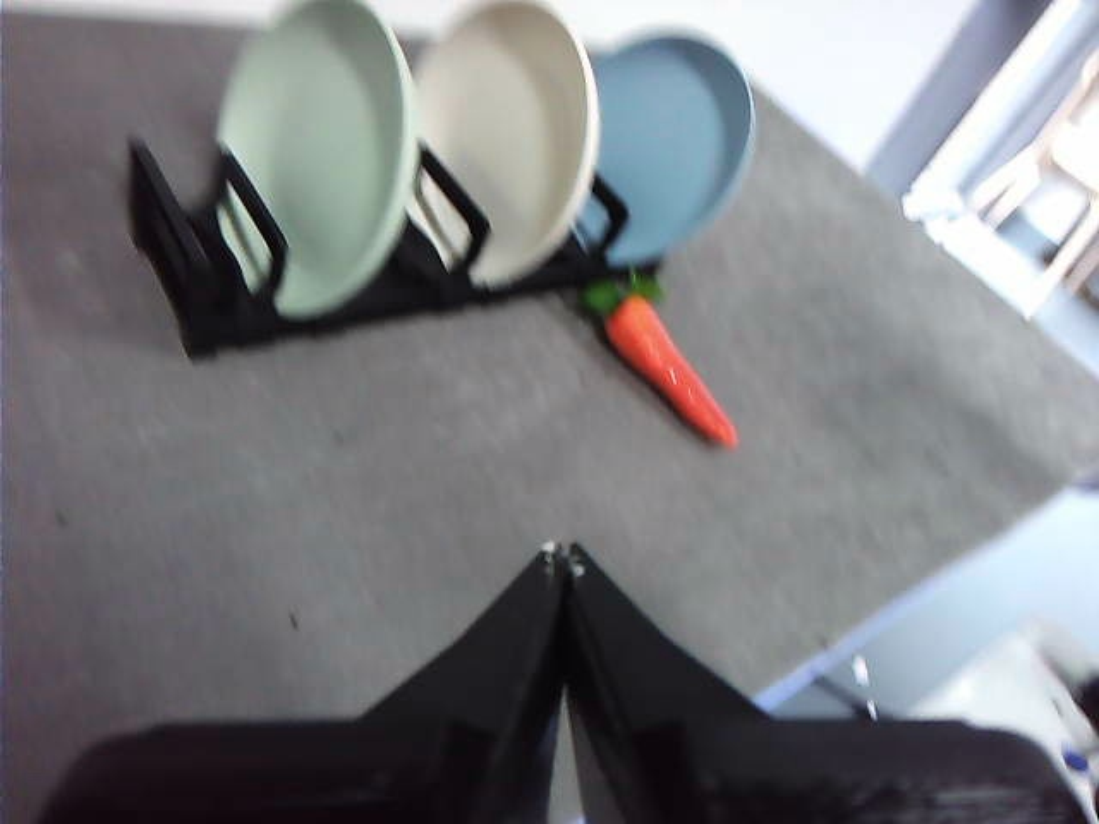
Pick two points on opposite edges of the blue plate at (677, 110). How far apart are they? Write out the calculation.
Physical size ≈ 17.9 cm
Opposite edges: (672, 36), (679, 242)
Size in the image = √((679 - 672)² + (242 - 36)²) = 206 px
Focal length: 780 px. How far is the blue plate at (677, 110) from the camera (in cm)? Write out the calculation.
Depth = focal length · physical size / size in the image = 780 · 17.9 / 206 = 67.8 cm
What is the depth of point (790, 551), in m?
0.54
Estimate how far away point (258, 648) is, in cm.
37.9
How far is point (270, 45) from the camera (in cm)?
51.6
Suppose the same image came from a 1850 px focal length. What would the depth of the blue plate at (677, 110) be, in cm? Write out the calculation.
Depth = focal length · physical size / size in the image = 1850 · 17.9 / 206 = 160.8 cm
